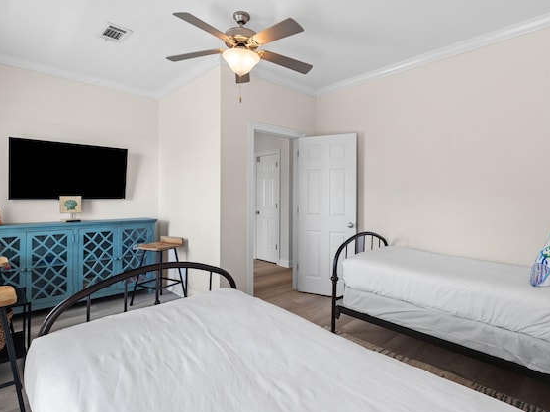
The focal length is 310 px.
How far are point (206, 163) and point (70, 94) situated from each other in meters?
1.91

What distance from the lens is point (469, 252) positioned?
2.92m

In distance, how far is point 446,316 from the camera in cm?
220

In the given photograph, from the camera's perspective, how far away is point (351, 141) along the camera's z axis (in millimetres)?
3739

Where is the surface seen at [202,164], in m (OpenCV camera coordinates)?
(-0.84, -0.49, 3.60)

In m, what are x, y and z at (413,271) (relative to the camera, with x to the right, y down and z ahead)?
(1.12, 0.52, 2.42)

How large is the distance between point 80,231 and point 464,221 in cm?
412

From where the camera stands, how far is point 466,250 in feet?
9.65

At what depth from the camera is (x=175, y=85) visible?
157 inches

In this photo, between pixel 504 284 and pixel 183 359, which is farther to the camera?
pixel 504 284

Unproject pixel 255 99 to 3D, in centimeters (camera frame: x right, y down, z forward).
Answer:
(-22, -128, 361)

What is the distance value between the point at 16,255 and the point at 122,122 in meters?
1.96

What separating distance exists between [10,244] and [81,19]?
2.28m

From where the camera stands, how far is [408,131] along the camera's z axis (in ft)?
11.0

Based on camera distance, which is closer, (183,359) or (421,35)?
(183,359)

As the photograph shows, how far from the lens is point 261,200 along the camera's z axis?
20.1ft

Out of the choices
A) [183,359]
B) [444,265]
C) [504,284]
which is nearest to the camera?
[183,359]

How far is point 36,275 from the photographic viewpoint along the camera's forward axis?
3345 mm

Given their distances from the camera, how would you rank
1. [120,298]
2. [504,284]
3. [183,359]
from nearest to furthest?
[183,359] < [504,284] < [120,298]

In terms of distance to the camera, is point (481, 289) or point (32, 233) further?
point (32, 233)

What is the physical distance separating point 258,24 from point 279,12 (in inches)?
10.2

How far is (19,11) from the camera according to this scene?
2.54 metres

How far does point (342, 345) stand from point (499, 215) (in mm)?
2357
